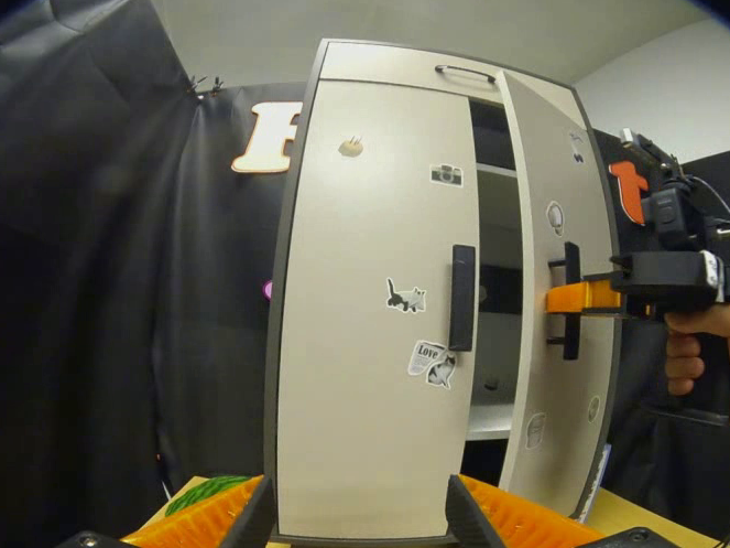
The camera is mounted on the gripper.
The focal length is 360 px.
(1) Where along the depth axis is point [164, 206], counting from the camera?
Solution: about 82.8 centimetres
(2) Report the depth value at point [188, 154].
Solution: about 89.5 centimetres
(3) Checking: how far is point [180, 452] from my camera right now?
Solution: about 74.1 centimetres
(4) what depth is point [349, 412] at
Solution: about 39.9 centimetres
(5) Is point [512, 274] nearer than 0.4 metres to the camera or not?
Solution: no
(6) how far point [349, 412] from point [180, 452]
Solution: about 68.6 centimetres
